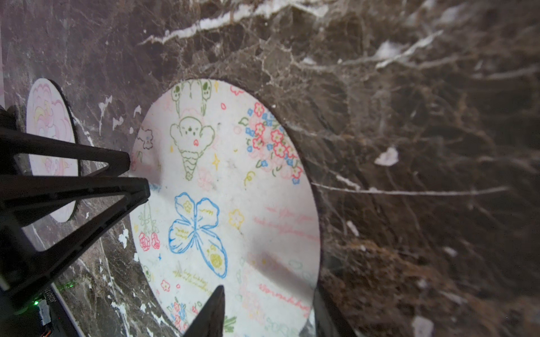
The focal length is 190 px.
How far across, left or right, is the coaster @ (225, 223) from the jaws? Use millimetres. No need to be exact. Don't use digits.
left thirty-two millimetres
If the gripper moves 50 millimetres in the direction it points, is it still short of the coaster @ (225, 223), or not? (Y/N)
N
